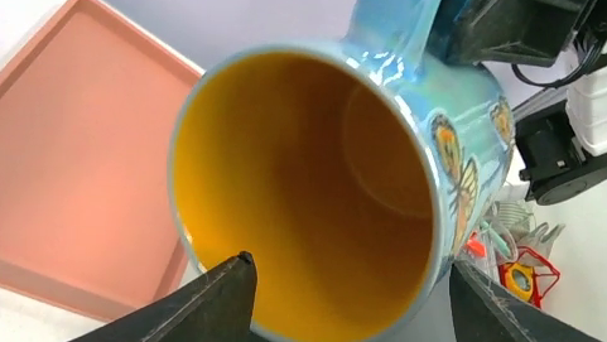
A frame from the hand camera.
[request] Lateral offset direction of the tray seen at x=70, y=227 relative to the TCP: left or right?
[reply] left
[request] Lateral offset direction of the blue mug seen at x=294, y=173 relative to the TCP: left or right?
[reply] left
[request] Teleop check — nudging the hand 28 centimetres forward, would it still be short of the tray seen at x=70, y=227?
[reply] no
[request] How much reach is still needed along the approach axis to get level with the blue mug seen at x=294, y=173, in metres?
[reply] 0.040
